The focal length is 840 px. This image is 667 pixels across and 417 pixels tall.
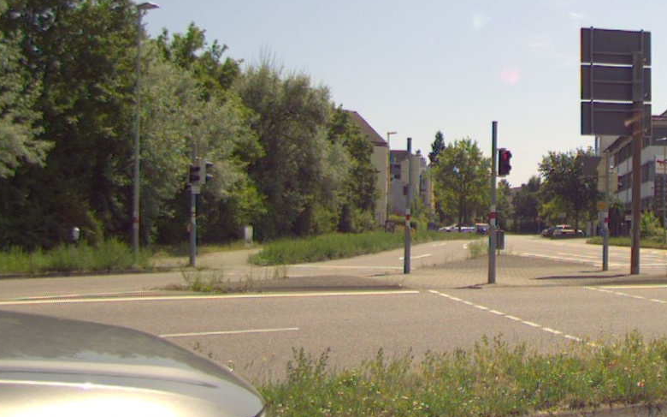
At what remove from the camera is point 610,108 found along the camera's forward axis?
23176 millimetres

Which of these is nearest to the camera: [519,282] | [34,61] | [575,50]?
[519,282]

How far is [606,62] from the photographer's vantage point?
23220mm

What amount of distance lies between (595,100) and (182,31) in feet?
64.1

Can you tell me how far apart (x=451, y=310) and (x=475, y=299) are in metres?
1.57

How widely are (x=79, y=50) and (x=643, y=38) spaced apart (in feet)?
56.2

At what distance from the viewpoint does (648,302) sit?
13791 mm

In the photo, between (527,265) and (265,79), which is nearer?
(527,265)

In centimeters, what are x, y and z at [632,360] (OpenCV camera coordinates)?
(245, 120, 662)

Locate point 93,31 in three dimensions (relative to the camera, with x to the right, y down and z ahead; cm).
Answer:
(-702, -510, 2688)

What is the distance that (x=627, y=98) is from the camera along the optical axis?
2320 centimetres

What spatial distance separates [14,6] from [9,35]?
133 inches

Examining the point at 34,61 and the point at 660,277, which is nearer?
the point at 660,277

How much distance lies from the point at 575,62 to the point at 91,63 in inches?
583

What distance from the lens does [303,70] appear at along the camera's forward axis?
44.5m

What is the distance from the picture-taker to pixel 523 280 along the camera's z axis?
17.8 m

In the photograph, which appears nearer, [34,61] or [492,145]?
[492,145]

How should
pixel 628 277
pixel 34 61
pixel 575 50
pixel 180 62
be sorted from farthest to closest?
pixel 180 62 → pixel 34 61 → pixel 575 50 → pixel 628 277

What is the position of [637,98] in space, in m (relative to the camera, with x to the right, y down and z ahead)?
(8.75, -3.06, 23.22)

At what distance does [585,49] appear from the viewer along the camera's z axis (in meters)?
23.1

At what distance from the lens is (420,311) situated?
12.2 metres

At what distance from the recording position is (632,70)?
75.6 feet

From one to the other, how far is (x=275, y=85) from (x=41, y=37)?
18747mm
